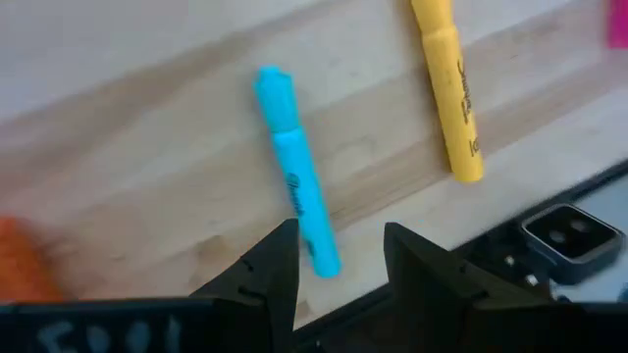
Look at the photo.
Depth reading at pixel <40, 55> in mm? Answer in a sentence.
Seen from the camera, pixel <40, 55> lies at a depth of 119 millimetres.
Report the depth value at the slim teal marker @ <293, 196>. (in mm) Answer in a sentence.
From the viewpoint of this photo, the slim teal marker @ <293, 196> is 163 millimetres away.
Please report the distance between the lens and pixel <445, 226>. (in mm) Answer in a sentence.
The z-distance from the camera to pixel <445, 226> is 222 millimetres.
